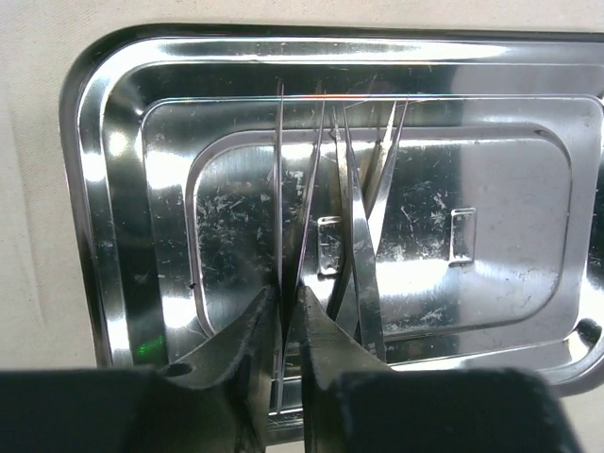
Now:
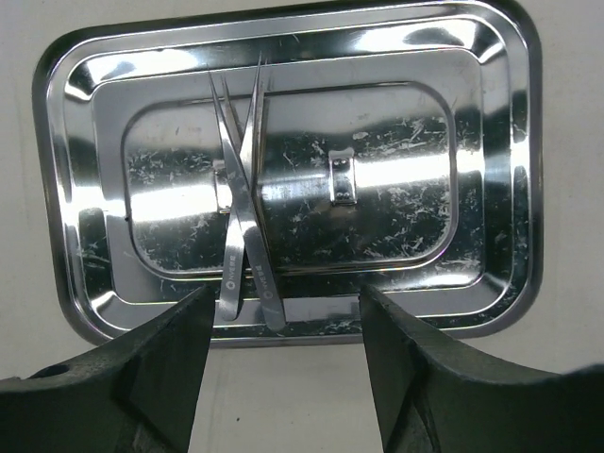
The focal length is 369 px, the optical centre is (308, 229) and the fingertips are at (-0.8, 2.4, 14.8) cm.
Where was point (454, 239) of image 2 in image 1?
[558, 296]
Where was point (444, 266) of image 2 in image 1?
[546, 323]
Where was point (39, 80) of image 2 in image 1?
[69, 96]
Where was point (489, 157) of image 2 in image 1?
[600, 213]
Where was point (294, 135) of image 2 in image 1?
[415, 186]
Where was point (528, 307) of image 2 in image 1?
out of view
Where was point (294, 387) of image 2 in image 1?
out of view
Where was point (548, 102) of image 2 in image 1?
out of view
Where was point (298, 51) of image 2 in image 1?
[428, 85]
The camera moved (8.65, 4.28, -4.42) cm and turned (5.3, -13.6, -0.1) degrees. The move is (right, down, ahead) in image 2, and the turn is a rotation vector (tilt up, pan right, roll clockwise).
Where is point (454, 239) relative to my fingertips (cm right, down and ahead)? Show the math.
In image 1: (558, 296)
Lens distortion: small
Corrected for the turn = (558, 296) rotated by (-5.3, 13.6, 0.1) degrees = (723, 353)
Shift in x = 723 - 454 = 269 px
Pixels from centre = 723 - 308 = 415 px
Depth = (focal length * move right - pixels from centre * move ahead) / shift = (369 * 8.65 - 415 * (-4.42)) / 269 = (3191.85 - (-1834.3)) / 269 = 5026.15 / 269 = 18.7 cm
Right of the camera = (x - centre x) * depth / focal length = (454 - 308) * 18.7 / 369 = 7.4 cm
Down from the camera = (y - centre y) * depth / focal length = (239 - 229) * 18.7 / 369 = 0.5 cm
From the fingertips = (right, down, depth) - fingertips = (7.4, 0.5, 18.7) - (-0.8, 2.4, 14.8) = (8.2, -1.9, 3.9) cm
Between the fingers? no
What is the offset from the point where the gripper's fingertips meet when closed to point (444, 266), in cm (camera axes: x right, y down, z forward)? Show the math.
In image 1: (546, 323)
Lens distortion: small
Corrected for the turn = (546, 323) rotated by (-5.3, 13.6, 0.1) degrees = (707, 387)
Shift in x = 707 - 444 = 263 px
Pixels from centre = 707 - 308 = 399 px
Depth = (focal length * move right - pixels from centre * move ahead) / shift = (369 * 8.65 - 399 * (-4.42)) / 263 = (3191.85 - (-1763.58)) / 263 = 4955.43 / 263 = 18.8 cm
Right of the camera = (x - centre x) * depth / focal length = (444 - 308) * 18.8 / 369 = 6.9 cm
Down from the camera = (y - centre y) * depth / focal length = (266 - 229) * 18.8 / 369 = 1.9 cm
From the fingertips = (right, down, depth) - fingertips = (6.9, 1.9, 18.8) - (-0.8, 2.4, 14.8) = (7.7, -0.5, 4.0) cm
Between the fingers? no
